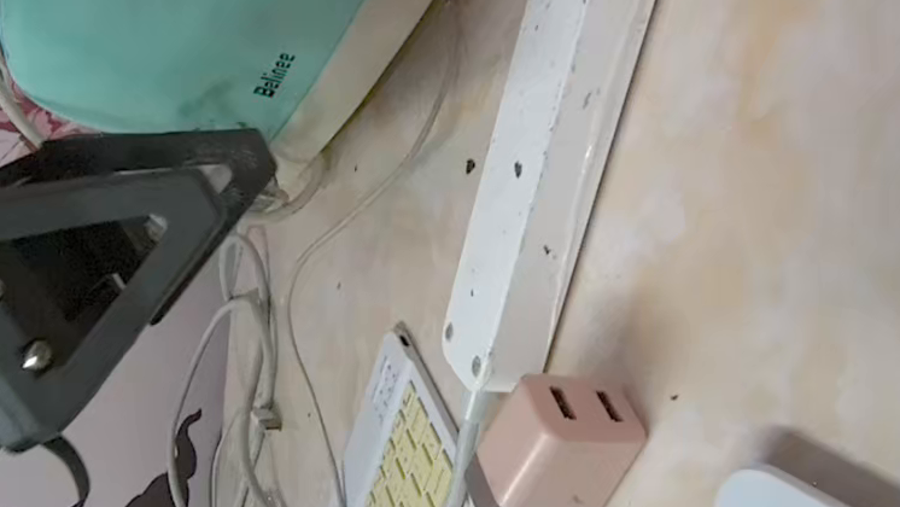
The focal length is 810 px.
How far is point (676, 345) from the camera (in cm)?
24.8
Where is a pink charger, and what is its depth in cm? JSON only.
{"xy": [561, 442], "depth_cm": 23.7}
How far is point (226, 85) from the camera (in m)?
0.45
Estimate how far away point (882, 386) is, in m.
0.19
